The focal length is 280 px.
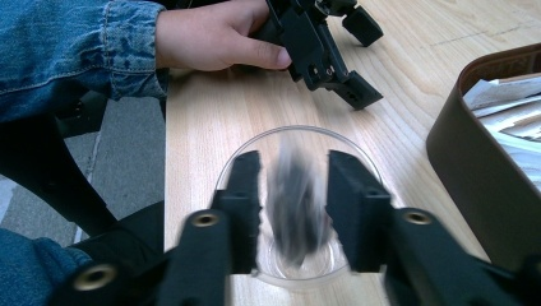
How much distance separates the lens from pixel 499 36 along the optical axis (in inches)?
11.20

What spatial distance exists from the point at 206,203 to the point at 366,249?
0.16 meters

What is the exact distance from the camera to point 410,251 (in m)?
0.06

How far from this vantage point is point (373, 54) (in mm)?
295

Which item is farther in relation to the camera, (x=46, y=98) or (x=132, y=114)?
(x=132, y=114)

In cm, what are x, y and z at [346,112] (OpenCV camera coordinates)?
(7.0, -3.7, 25.4)

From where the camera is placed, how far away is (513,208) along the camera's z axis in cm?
14.5

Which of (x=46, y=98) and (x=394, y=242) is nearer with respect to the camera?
(x=394, y=242)

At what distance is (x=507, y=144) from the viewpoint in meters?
0.16

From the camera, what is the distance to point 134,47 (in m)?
0.23

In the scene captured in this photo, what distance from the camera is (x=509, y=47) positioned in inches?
10.79

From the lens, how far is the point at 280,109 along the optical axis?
0.27 m

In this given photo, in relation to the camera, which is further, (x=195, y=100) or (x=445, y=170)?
(x=195, y=100)

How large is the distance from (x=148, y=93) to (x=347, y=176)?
23.5 cm

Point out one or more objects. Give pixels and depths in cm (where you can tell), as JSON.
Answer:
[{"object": "clear glass cup", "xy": [300, 131]}, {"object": "brown tray", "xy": [466, 158], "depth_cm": 17.2}]

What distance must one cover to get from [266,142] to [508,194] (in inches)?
6.55

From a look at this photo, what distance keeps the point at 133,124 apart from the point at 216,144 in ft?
4.26

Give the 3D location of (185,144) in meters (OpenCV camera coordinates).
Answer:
(-0.078, -0.007, 0.256)
